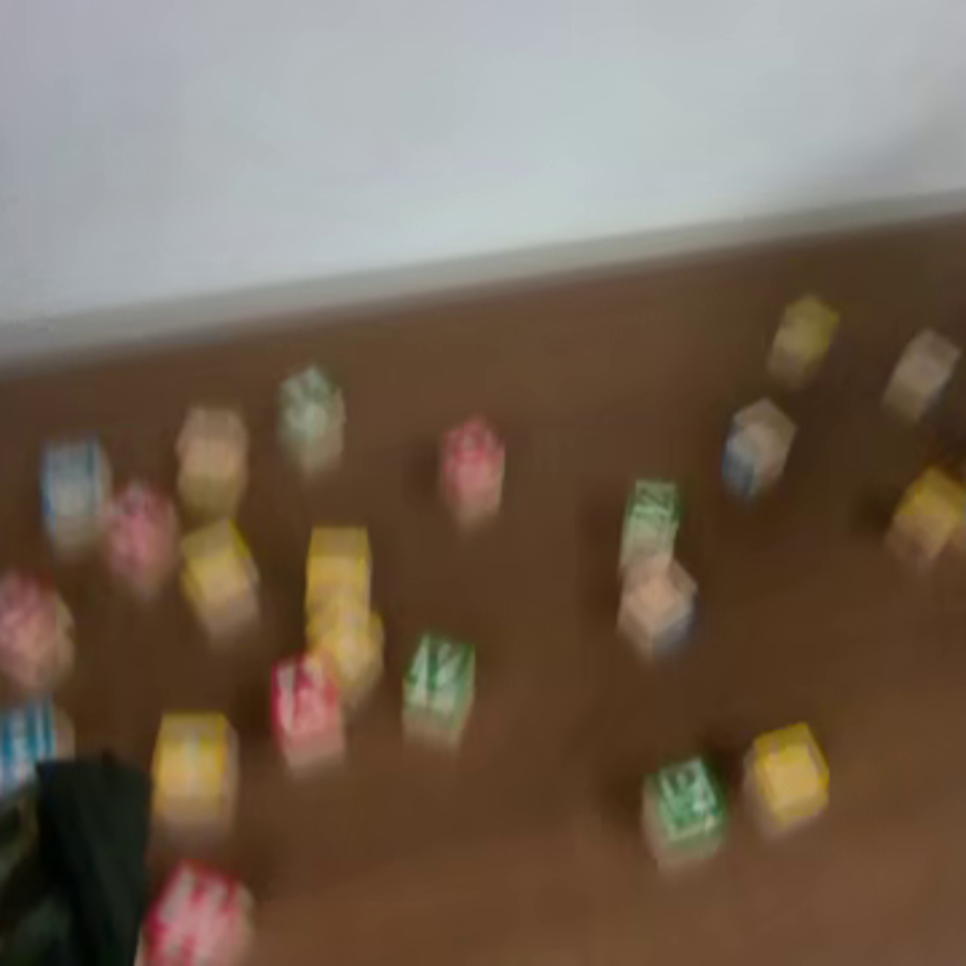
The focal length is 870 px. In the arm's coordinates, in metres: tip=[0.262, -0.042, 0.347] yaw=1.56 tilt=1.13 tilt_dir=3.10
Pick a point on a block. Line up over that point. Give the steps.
Block: at (444, 666)
Where the gripper would land: below the picture
Error right in the picture ≈ -0.049 m
Error up in the picture ≈ 0.182 m
Picture right, in the arm's axes = (cos(yaw), sin(yaw)) = (cos(1.56), sin(1.56)) = (0.011, 1.000)
Picture up, in the arm's axes = (-sin(yaw), cos(yaw)) = (-1.000, 0.011)
Move = error right × picture right + error up × picture up = -0.049 × (0.011, 1.000) + 0.182 × (-1.000, 0.011) = (-0.183, -0.047) m
Goal = tip + move = (0.262, -0.042) + (-0.183, -0.047) = (0.079, -0.089) m
Length of the move = √((-0.183)² + (-0.047)²) = 0.189 m
Lined up to begin with (within 0.02 m)? 0.189 ≥ 0.02, so no
